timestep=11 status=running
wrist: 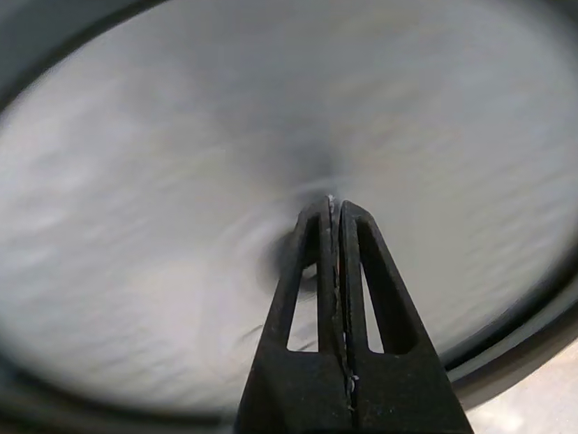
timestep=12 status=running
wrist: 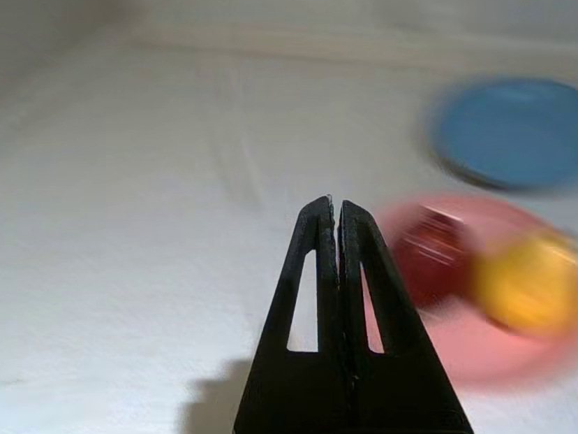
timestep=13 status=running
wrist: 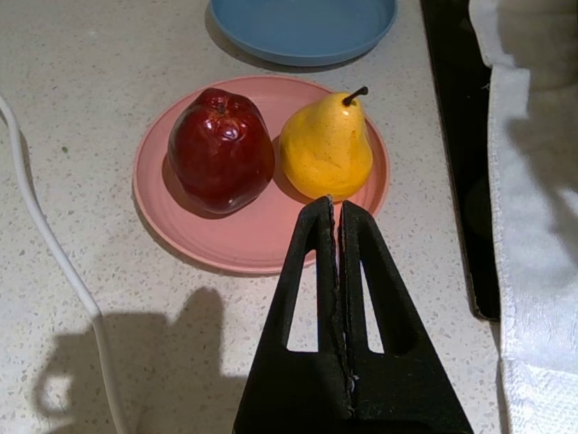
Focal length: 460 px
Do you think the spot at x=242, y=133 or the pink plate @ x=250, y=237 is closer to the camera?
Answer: the spot at x=242, y=133
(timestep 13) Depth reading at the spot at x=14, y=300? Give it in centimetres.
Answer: 31 cm
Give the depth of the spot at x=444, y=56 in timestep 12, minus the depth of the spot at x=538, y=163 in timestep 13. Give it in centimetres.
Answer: 23 cm
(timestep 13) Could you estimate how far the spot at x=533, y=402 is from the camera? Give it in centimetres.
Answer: 28 cm
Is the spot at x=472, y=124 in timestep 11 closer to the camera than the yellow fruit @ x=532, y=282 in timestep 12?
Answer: yes
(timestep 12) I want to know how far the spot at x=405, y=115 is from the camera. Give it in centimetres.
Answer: 55 cm
